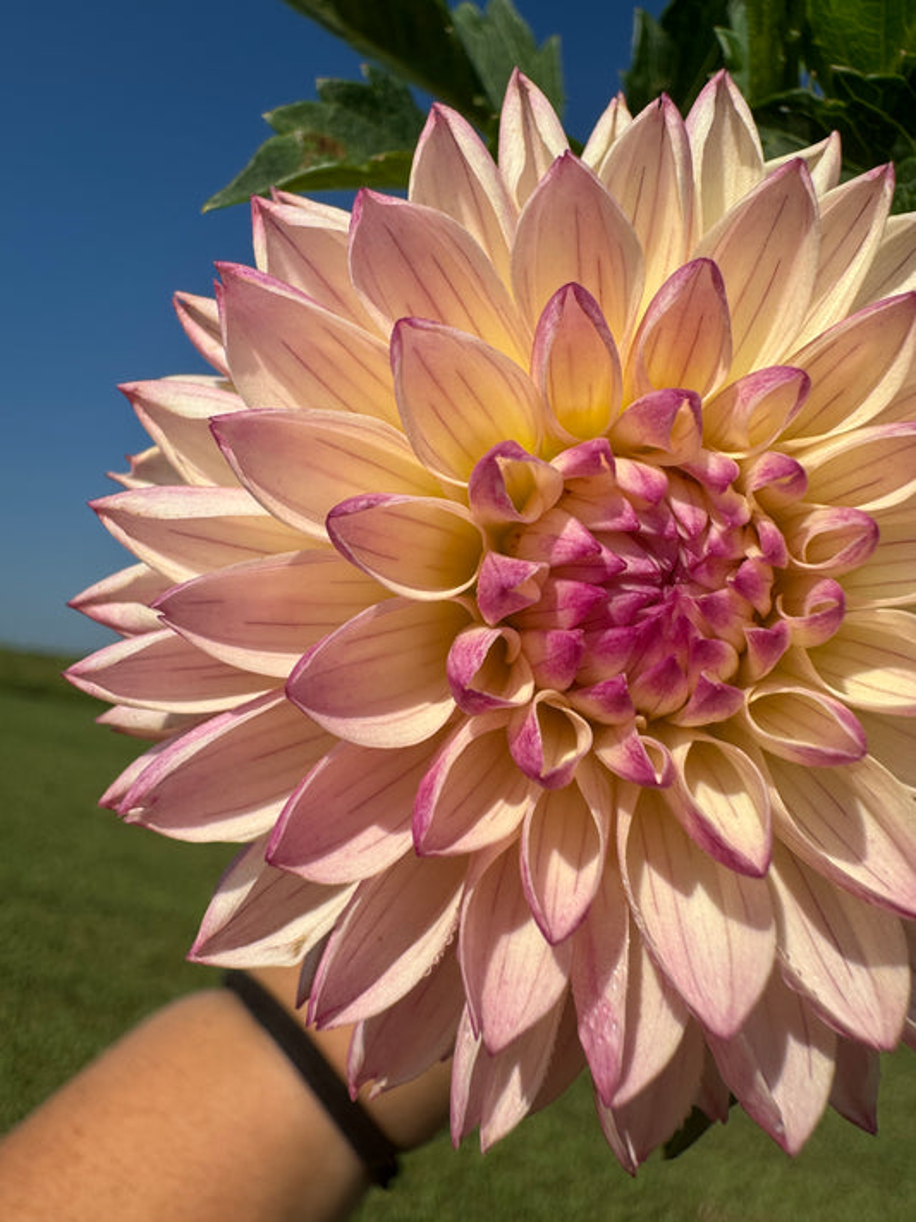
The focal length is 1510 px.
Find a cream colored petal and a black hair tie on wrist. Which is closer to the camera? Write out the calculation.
Cream colored petal: at (696, 916), depth ≈ 24.7 cm
Black hair tie on wrist: at (318, 1076), depth ≈ 37.5 cm
Depths: 24.7 < 37.5
Answer: cream colored petal
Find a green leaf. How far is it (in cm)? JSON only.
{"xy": [334, 141], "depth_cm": 33.6}
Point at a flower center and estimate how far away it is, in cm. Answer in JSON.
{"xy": [626, 580], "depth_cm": 25.5}
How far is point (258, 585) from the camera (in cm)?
24.5
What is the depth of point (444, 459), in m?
0.250
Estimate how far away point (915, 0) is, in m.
0.296
